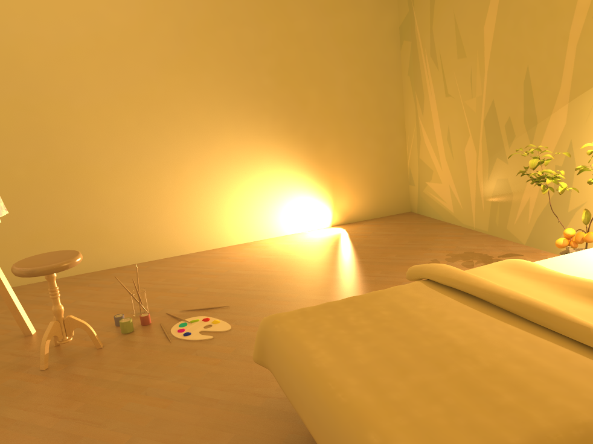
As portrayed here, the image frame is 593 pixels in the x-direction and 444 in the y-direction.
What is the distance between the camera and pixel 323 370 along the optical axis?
5.31ft

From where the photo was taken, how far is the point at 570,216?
3528 mm

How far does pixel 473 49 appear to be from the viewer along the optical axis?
414cm

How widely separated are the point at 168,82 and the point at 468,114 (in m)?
2.49

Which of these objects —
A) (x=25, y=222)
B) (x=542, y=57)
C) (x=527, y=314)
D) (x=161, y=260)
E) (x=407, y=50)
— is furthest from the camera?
(x=407, y=50)

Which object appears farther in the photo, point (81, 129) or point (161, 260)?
point (161, 260)

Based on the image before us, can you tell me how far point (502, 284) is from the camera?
2.14 metres

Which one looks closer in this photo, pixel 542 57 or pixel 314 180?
pixel 542 57

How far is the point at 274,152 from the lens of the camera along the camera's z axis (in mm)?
4893

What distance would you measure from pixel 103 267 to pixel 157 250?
47 cm

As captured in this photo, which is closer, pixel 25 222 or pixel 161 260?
pixel 25 222

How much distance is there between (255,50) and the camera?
4675mm

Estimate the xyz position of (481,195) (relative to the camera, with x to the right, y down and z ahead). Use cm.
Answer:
(151, -21, 436)

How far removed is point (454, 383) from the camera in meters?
1.47

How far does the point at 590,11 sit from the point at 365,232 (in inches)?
96.0

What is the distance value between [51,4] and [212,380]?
3.25 meters

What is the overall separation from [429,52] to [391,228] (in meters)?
1.60

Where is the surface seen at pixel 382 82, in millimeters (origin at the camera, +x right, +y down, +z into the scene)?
(825, -1340, 5127)

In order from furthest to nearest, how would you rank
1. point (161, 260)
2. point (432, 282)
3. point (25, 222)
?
point (161, 260)
point (25, 222)
point (432, 282)

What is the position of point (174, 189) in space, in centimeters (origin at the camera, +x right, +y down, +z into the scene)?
(-106, -29, 465)

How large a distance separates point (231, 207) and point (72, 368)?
2.32 metres

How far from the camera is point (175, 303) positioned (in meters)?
3.56

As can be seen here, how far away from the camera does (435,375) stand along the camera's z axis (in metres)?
1.52
